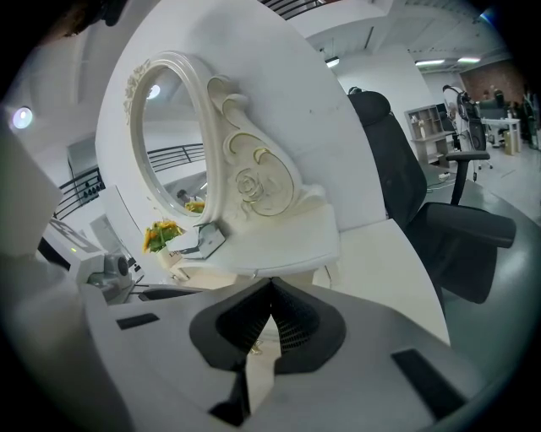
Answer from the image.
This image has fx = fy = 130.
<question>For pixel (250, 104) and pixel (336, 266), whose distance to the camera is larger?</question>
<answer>pixel (250, 104)</answer>
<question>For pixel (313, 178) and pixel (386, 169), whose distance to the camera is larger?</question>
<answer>pixel (386, 169)</answer>
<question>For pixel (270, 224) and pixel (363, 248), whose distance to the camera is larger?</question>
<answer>pixel (270, 224)</answer>
